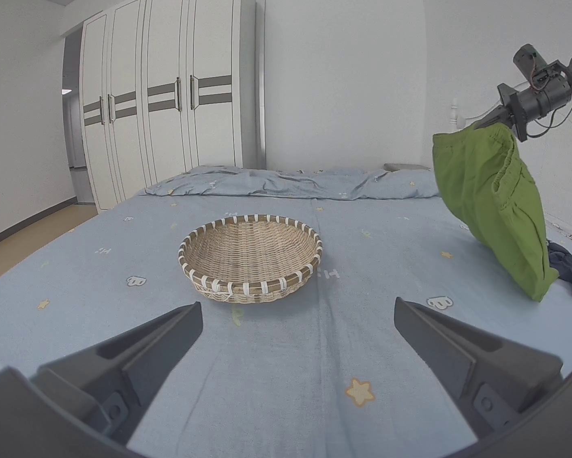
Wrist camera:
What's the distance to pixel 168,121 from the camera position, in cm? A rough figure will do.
It's roughly 129 cm from the lens.
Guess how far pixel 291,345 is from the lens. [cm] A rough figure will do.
29 cm or so.
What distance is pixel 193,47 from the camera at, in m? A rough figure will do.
It's 1.05 m away.
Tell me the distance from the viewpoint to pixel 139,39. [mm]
About 1001 mm.
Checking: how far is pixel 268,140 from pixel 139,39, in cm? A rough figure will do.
Roughly 139 cm.
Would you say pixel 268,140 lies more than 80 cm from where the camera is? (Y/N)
Y
